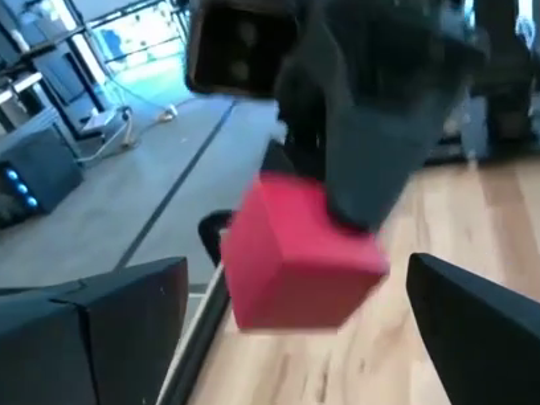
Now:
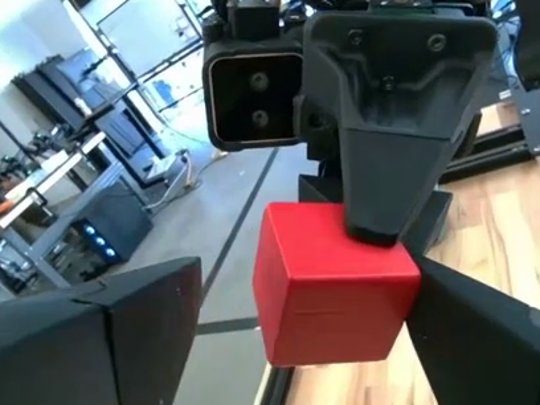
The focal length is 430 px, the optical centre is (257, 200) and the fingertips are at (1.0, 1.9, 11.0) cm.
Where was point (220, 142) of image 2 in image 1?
[192, 85]
